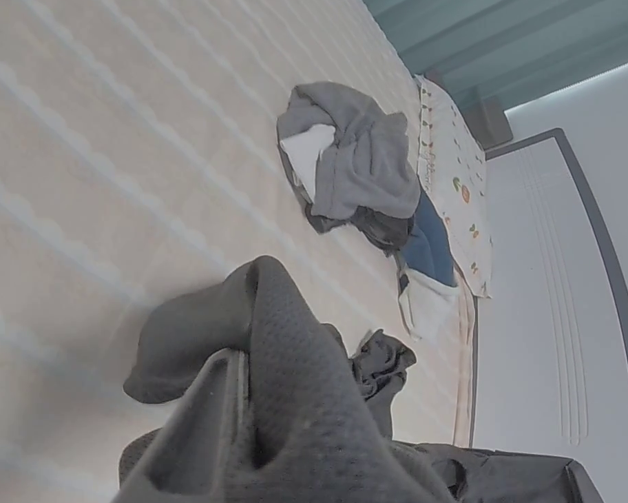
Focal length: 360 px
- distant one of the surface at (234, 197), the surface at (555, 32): the surface at (555, 32)
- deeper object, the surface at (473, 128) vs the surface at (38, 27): the surface at (473, 128)
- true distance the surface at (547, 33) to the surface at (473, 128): 0.547 metres
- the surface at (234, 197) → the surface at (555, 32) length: 1.672 metres
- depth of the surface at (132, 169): 0.287 metres
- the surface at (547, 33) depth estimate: 1.254 metres
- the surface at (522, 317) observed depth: 0.965 metres
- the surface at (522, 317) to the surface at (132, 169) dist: 1.044 metres
